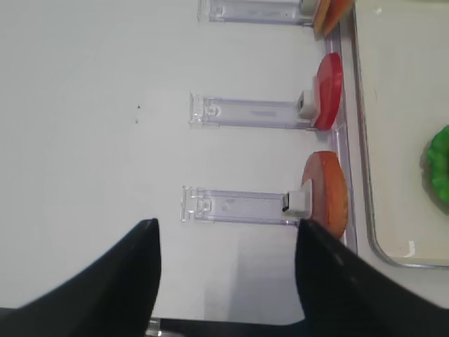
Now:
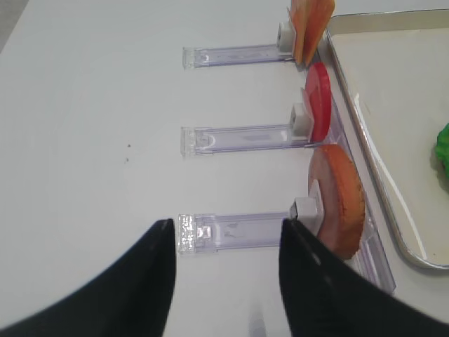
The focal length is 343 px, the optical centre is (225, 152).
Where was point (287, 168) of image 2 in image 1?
[287, 150]
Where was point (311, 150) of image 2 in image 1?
[313, 135]
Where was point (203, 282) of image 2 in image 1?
[199, 249]
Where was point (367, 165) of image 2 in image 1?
[362, 156]
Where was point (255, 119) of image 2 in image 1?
[264, 93]
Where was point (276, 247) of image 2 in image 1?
[266, 225]
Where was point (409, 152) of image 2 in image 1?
[403, 147]
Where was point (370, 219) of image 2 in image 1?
[353, 209]
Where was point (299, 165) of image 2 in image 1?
[299, 148]
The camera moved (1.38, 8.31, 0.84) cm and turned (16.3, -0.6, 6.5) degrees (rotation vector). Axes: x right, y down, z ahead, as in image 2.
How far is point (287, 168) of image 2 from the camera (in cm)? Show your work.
Same point in image 1: (287, 150)
Lens distortion: small
Without the rotation = (287, 150) rotated by (-16.3, 0.6, -6.5) degrees = (298, 242)
Shift in y = 242 - 168 = 74 px
Pixels from centre = 242 - 152 = 90 px
Depth = (focal length * move down - pixels from centre * move ahead) / shift = (343 * 8.31 - 90 * 0.84) / 74 = (2850.33 - 75.6) / 74 = 2774.73 / 74 = 37.5 cm
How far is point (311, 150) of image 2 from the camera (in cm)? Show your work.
Same point in image 1: (313, 135)
Lens distortion: small
Without the rotation = (313, 135) rotated by (-16.3, 0.6, -6.5) degrees = (322, 223)
Shift in y = 223 - 150 = 73 px
Pixels from centre = 223 - 152 = 71 px
Depth = (focal length * move down - pixels from centre * move ahead) / shift = (343 * 8.31 - 71 * 0.84) / 73 = (2850.33 - 59.64) / 73 = 2790.69 / 73 = 38.2 cm
